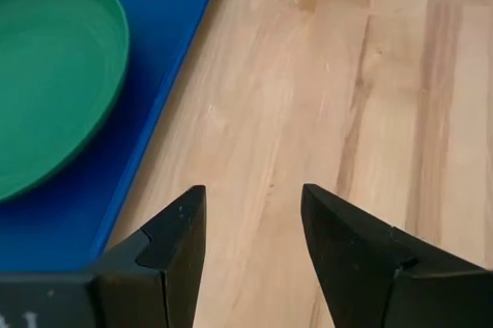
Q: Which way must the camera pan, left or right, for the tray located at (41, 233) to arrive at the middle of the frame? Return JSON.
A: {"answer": "left"}
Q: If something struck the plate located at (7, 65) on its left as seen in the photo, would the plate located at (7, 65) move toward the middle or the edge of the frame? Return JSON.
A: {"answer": "the middle"}
